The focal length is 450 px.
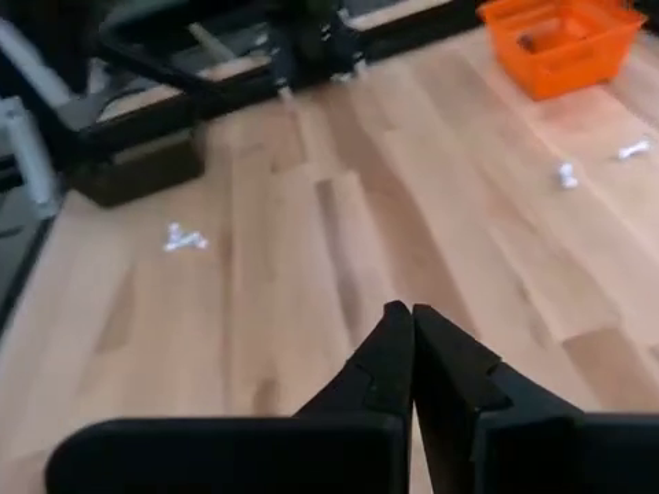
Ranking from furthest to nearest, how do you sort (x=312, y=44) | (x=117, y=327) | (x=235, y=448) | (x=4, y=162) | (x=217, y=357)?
(x=4, y=162) → (x=312, y=44) → (x=117, y=327) → (x=217, y=357) → (x=235, y=448)

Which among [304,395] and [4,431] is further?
[4,431]

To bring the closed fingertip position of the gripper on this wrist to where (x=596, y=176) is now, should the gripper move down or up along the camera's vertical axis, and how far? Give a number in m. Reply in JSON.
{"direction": "up", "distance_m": 0.078}

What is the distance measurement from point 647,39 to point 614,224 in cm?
29.5

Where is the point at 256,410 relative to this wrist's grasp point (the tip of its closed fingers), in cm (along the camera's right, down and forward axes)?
(-7.0, 9.2, 19.8)

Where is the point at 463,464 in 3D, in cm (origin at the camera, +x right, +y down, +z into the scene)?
(1.9, 3.2, 6.2)

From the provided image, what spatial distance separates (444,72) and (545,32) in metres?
0.129

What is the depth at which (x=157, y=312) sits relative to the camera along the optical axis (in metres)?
0.402

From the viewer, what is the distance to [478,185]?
1.270 feet

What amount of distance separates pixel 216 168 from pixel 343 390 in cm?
50.7

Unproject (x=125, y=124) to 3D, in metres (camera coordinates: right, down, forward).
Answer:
(-0.290, -0.176, 0.664)

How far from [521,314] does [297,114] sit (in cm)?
39.4

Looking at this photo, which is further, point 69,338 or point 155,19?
point 155,19

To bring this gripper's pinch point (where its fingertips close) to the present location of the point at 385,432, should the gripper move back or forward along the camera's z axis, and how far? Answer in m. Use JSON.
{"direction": "back", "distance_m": 0.074}

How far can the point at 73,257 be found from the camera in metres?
0.500

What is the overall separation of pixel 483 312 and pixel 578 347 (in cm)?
6.4

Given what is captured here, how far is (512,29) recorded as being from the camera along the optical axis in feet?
1.671

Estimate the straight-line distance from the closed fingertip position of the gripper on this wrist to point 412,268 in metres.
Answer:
0.244

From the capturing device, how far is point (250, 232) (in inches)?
17.23

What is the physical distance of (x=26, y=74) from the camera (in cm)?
56.9

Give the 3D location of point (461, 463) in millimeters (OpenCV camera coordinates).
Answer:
(19, 32, 63)

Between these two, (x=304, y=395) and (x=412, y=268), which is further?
(x=412, y=268)

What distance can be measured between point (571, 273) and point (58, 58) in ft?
1.471

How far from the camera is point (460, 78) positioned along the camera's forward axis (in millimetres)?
518

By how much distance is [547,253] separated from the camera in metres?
0.317

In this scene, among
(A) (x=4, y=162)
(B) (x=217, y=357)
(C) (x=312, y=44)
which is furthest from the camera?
(A) (x=4, y=162)

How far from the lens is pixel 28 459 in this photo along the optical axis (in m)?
0.337
